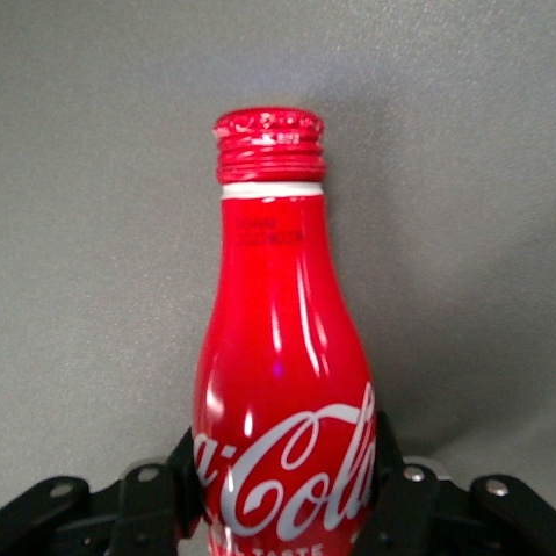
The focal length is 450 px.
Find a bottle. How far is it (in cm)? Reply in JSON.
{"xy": [282, 432], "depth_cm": 10.2}
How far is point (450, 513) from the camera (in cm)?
9.7
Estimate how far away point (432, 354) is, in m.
0.143
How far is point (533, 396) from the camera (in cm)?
14.0
